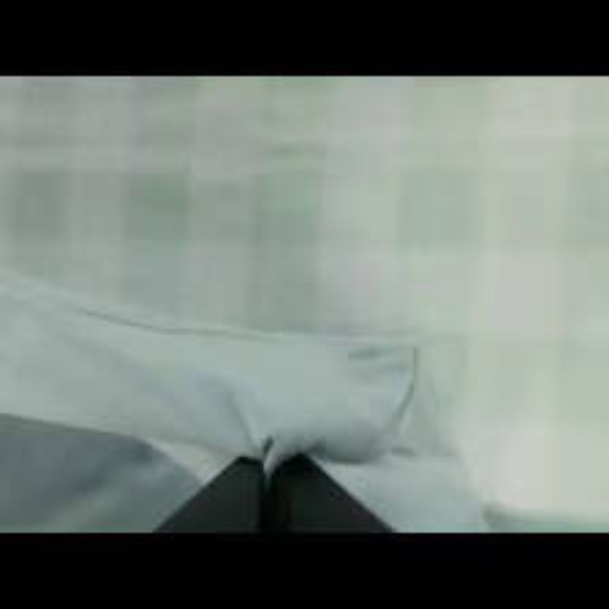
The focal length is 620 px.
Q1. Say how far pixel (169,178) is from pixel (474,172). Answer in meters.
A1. about 0.170 meters

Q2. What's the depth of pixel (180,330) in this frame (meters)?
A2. about 0.361 meters

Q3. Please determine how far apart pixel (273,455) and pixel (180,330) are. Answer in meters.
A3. about 0.190 meters

